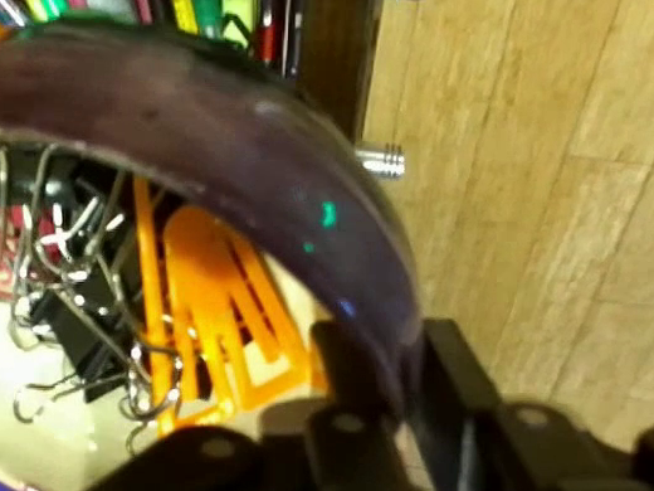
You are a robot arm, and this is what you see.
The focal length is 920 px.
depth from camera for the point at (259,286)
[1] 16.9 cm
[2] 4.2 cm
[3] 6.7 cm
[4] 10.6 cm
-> 1
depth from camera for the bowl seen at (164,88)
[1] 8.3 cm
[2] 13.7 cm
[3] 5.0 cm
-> 2
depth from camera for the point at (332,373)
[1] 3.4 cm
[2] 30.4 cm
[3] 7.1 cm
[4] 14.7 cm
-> 4
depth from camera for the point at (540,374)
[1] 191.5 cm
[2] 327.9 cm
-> 1
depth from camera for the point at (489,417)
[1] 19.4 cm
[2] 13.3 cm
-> 2
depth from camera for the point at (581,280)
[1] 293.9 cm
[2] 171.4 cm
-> 2
